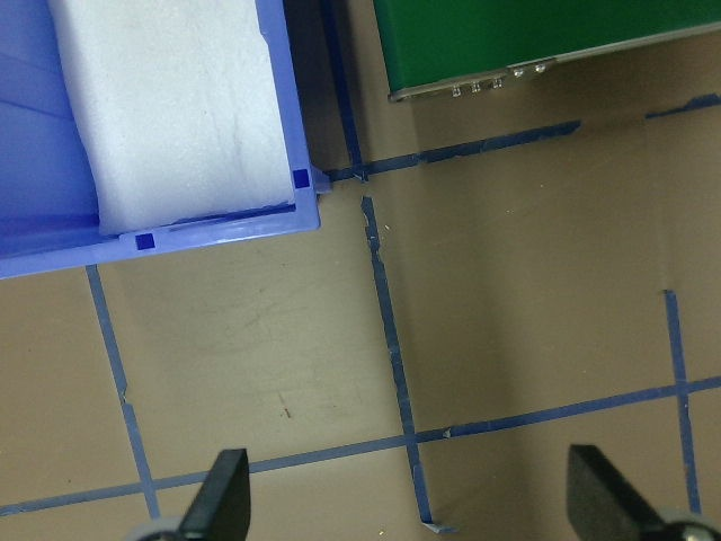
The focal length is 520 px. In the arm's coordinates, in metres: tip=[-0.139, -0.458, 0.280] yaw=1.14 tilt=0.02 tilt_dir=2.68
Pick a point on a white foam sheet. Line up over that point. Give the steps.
White foam sheet: pixel (169, 78)
Spot straight below the gripper: (380, 308)
Gap right in the picture ~ -0.156 m
Gap up in the picture ~ 0.184 m
Picture right, in the arm's axes = (cos(yaw), sin(yaw)) = (cos(1.14), sin(1.14)) = (0.418, 0.909)
Picture up, in the arm's axes = (-sin(yaw), cos(yaw)) = (-0.909, 0.418)
Move = gap right * picture right + gap up * picture up = -0.156 * (0.418, 0.909) + 0.184 * (-0.909, 0.418) = (-0.232, -0.065) m
Target = tip + move = (-0.139, -0.458) + (-0.232, -0.065) = (-0.371, -0.523) m
Length of the move = sqrt((-0.232)**2 + (-0.065)**2) = 0.241 m
Lined up to begin with (within 0.02 m)? 0.241 >= 0.02, so no
